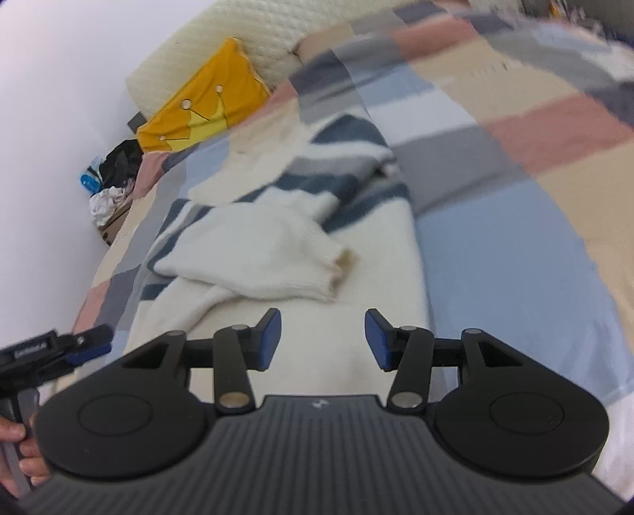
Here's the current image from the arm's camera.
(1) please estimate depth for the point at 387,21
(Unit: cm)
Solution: Approximately 76.1 cm
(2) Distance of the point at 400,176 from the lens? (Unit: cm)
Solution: Approximately 33.8 cm
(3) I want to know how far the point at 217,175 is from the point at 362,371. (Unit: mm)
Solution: Approximately 555 mm
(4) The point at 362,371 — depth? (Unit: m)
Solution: Approximately 0.224 m
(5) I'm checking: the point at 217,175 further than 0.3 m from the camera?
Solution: Yes
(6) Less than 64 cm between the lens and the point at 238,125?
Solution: No
